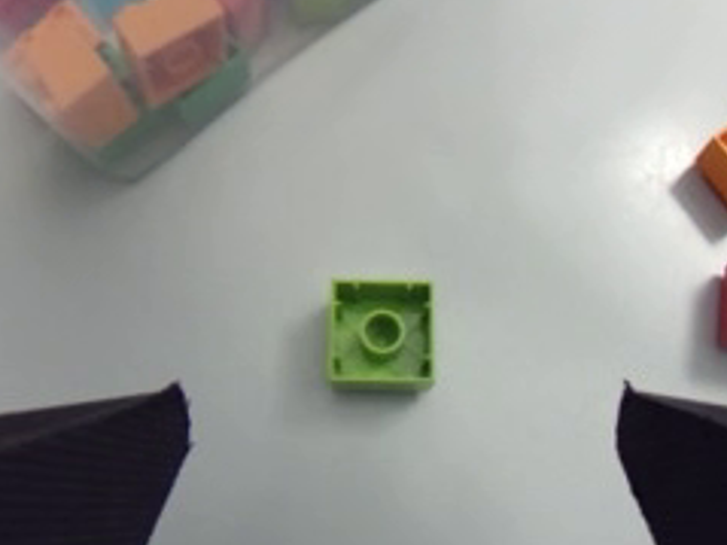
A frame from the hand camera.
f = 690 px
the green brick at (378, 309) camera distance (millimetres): 218
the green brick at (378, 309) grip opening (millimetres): 32
